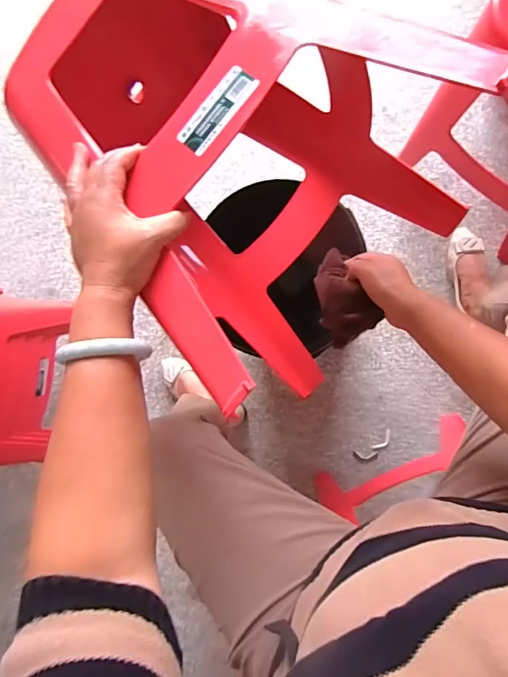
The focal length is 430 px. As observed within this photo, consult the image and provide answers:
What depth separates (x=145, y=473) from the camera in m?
0.347

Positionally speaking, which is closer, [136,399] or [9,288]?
[136,399]

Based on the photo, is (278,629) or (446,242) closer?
(278,629)

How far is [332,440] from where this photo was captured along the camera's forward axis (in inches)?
39.97

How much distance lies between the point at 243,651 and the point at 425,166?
992mm

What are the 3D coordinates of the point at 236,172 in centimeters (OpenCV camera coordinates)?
(-3.6, -42.6, 110.2)

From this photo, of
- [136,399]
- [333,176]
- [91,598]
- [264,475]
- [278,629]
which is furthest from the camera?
[333,176]

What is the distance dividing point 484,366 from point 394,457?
660mm

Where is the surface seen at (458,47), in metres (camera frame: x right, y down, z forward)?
(0.161, -0.227, 0.318)

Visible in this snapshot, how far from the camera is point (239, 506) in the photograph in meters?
0.559

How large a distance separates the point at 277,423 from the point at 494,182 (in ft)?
2.276

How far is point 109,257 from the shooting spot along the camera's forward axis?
37.4 cm

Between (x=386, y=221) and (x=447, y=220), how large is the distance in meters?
0.389

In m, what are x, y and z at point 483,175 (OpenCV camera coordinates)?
(0.435, -0.307, 0.769)

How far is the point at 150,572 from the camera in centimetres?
31.8

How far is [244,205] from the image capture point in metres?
0.752

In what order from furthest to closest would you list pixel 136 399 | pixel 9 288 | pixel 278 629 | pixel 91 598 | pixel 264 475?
1. pixel 9 288
2. pixel 264 475
3. pixel 278 629
4. pixel 136 399
5. pixel 91 598

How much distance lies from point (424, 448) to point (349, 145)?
27.55 inches

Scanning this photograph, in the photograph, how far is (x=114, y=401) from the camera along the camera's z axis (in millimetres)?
348

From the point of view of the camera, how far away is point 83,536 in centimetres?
30.3

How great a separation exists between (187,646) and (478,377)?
3.451ft

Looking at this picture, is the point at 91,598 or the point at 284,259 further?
the point at 284,259

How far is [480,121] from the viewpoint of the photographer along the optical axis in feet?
3.171
